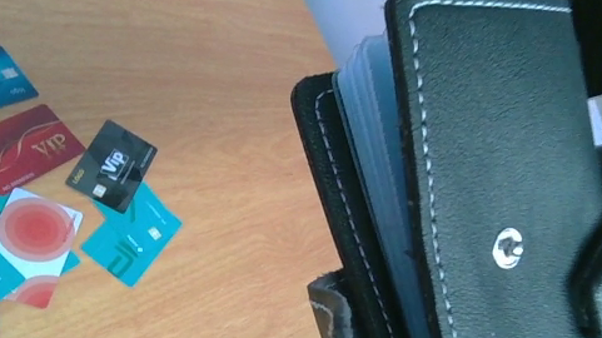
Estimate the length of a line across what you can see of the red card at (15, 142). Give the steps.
True size ≈ 5.3 cm
Edge pixels: (4, 121), (33, 178)
Size in pixels = √((33 - 4)² + (178 - 121)²) = 64 px
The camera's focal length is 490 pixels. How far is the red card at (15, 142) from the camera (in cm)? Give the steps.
Depth = focal length × true size / size in pixels = 490 × 5.3 / 64 = 40.6 cm
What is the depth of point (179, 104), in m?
0.53
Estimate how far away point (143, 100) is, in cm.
49.8
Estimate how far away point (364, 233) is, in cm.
10.1
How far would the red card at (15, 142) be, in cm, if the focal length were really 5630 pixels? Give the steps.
Depth = focal length × true size / size in pixels = 5630 × 5.3 / 64 = 466.2 cm
